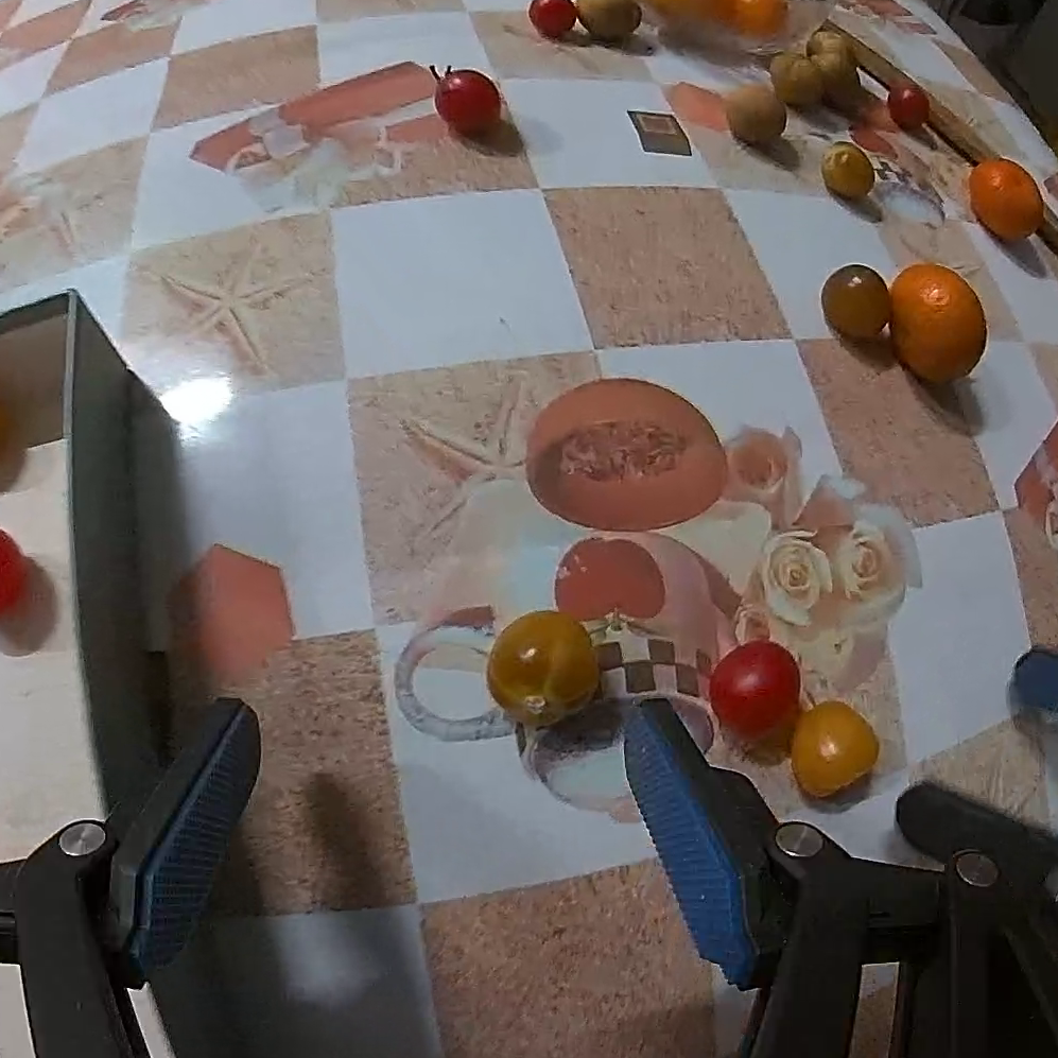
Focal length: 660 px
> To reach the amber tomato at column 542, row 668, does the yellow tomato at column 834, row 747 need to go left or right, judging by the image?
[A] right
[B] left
B
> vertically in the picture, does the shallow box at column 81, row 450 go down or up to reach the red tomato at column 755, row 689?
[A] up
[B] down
B
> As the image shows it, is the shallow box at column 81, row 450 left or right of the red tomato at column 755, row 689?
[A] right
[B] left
B
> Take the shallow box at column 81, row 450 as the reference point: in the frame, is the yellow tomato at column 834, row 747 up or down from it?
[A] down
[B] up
A
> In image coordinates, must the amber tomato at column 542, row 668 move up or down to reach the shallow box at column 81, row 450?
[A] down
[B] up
B
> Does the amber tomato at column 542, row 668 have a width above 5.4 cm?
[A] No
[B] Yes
A
